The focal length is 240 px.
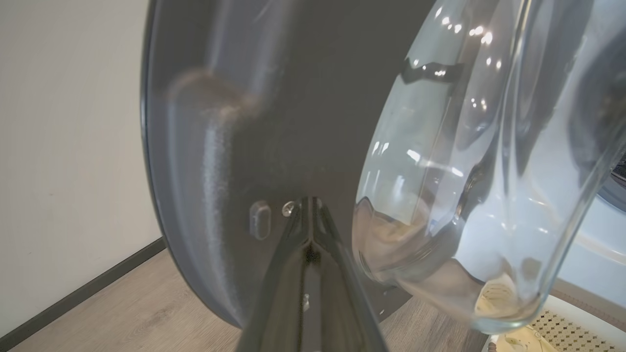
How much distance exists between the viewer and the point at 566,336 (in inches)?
15.89

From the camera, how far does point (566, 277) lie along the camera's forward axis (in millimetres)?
413

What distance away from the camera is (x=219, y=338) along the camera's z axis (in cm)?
53.9

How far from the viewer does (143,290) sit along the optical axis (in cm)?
64.1

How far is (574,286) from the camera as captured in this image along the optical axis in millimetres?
409

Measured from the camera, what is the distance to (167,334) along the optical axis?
547 millimetres

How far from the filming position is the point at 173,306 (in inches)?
23.70

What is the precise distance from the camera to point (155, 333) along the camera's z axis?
55.0 cm

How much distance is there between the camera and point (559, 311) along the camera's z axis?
1.312 ft
